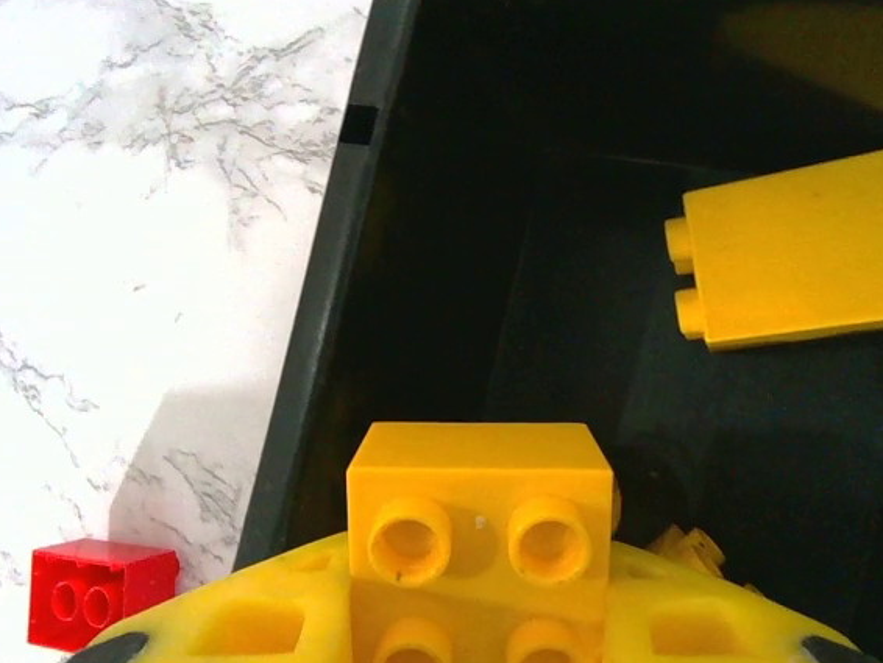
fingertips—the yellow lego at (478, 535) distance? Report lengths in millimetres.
roughly 25 millimeters
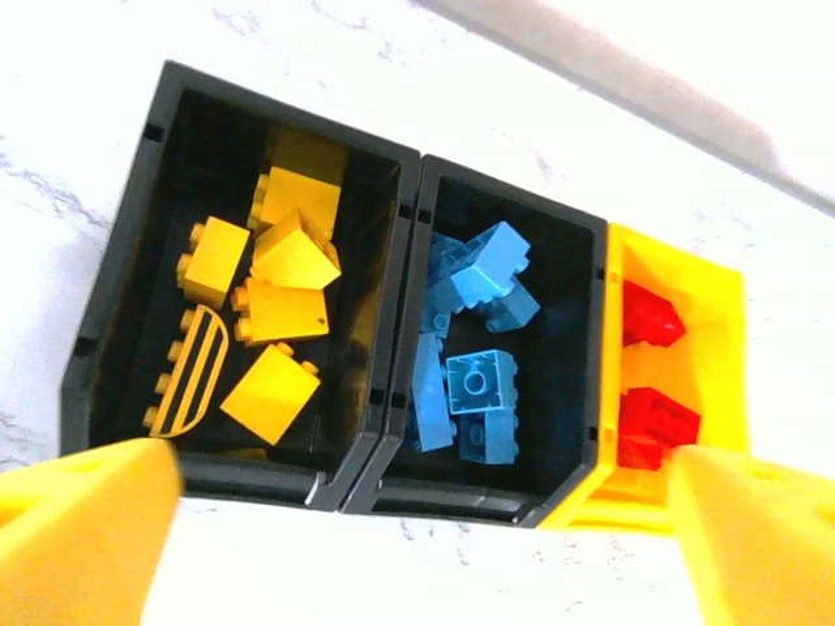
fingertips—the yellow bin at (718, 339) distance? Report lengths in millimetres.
roughly 318 millimeters
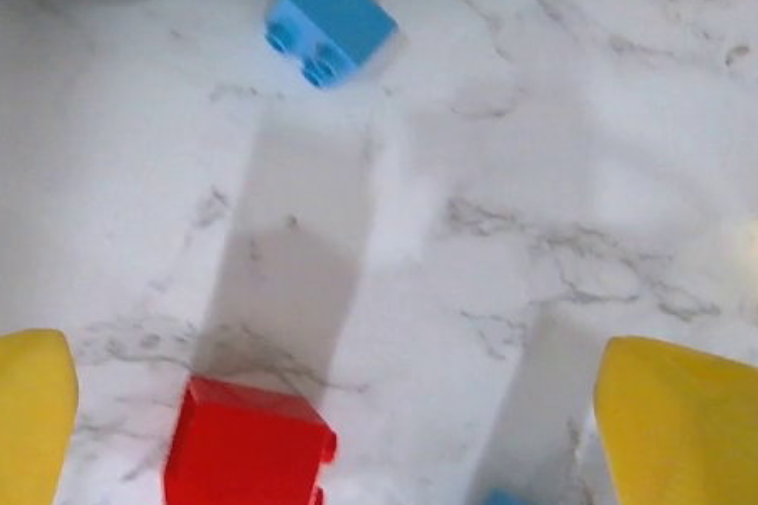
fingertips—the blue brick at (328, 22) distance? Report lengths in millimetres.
roughly 118 millimeters
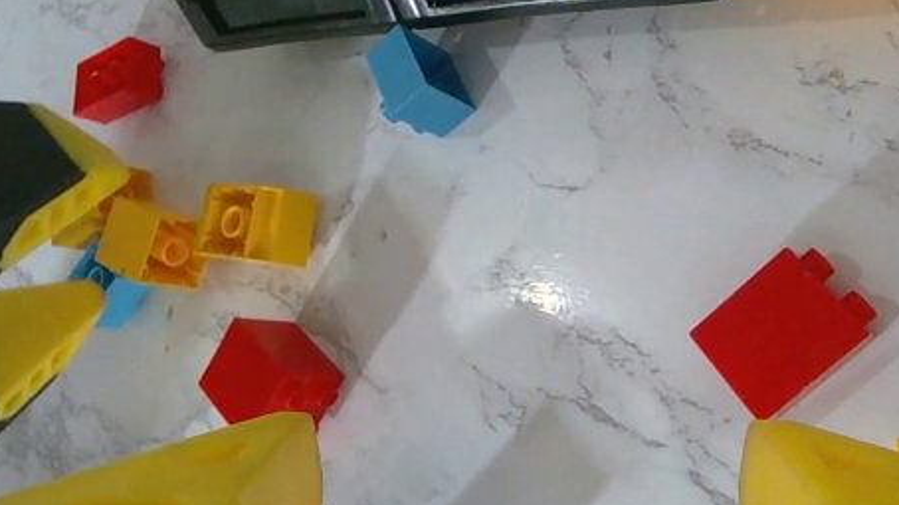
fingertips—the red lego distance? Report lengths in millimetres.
roughly 139 millimeters
